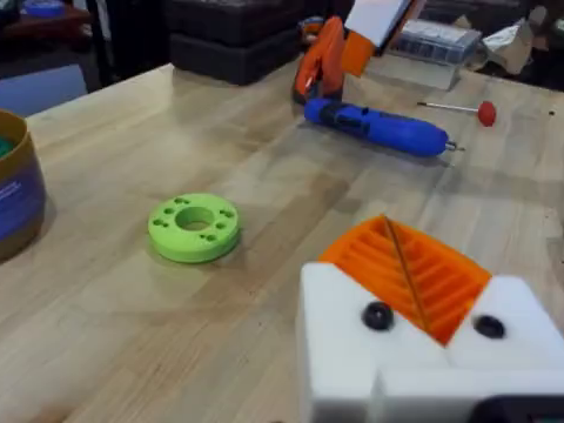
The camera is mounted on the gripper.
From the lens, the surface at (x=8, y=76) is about 1358 mm away.
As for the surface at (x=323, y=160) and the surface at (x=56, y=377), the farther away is the surface at (x=323, y=160).
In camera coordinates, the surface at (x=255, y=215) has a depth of 462 mm.
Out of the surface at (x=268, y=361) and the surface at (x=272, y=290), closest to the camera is the surface at (x=268, y=361).
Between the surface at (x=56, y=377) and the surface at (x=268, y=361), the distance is 150 mm.
